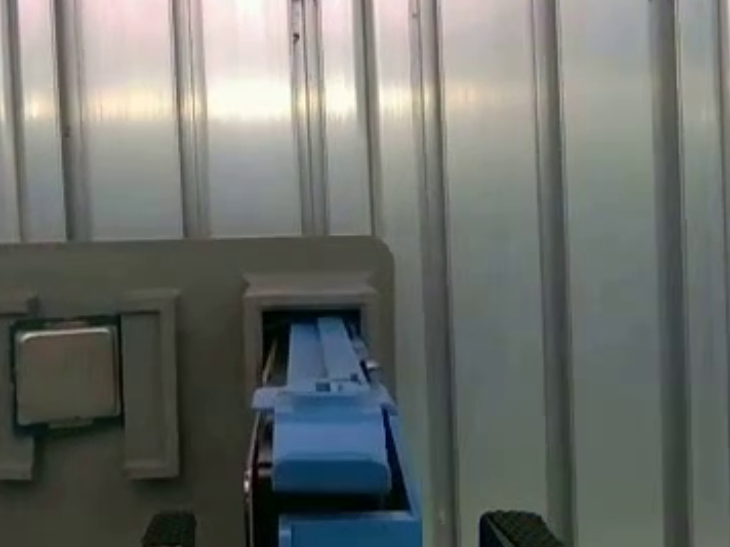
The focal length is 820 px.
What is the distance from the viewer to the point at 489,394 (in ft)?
0.94

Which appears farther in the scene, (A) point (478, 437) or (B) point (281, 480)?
(A) point (478, 437)

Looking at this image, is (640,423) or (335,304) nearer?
(335,304)

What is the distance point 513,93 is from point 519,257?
0.182 feet

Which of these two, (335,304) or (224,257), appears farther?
(224,257)

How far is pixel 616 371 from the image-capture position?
0.29 metres

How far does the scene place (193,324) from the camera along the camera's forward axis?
264 mm

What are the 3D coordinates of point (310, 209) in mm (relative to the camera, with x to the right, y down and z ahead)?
(-19, -22, 276)

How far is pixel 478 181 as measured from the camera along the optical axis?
27.9 cm

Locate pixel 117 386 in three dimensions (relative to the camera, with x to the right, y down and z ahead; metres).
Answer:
(-0.080, 0.037, 0.260)

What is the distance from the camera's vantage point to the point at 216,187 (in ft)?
0.89

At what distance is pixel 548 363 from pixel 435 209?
6.6cm

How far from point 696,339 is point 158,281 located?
0.601 ft

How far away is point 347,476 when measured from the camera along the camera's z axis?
0.383 feet

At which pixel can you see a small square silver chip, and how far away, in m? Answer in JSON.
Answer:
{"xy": [66, 373], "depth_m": 0.254}

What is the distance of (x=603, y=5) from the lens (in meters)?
0.28

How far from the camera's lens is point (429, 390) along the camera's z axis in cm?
28.4

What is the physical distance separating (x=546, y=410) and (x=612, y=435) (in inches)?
0.94
